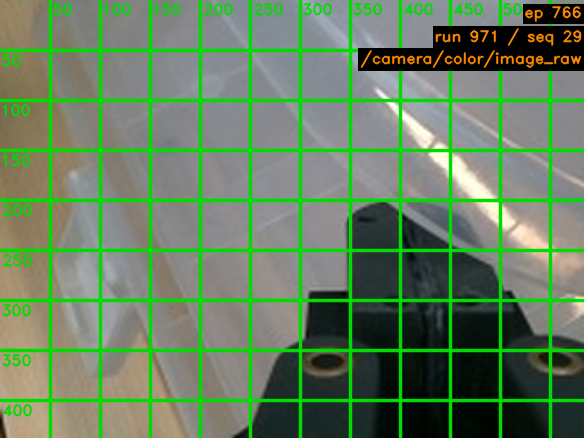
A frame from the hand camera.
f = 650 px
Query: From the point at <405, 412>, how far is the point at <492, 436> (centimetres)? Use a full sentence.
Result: The point at <492, 436> lies at a distance from the point at <405, 412> of about 1 centimetre.
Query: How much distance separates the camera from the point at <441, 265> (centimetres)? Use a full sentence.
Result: In camera coordinates, the point at <441, 265> has a depth of 9 centimetres.
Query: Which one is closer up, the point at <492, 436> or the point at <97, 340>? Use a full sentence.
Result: Between the point at <492, 436> and the point at <97, 340>, the lens is nearest to the point at <492, 436>.
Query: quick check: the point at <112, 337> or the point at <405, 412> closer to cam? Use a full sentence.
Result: From the camera's viewpoint, the closer of the point at <112, 337> and the point at <405, 412> is the point at <405, 412>.
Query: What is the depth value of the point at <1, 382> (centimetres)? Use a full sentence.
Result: The camera sees the point at <1, 382> at a depth of 34 centimetres.
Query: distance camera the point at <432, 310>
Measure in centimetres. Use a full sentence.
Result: The point at <432, 310> has a depth from the camera of 8 centimetres.
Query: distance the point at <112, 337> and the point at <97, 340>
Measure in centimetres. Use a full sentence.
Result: The vector from the point at <112, 337> to the point at <97, 340> has a length of 2 centimetres.
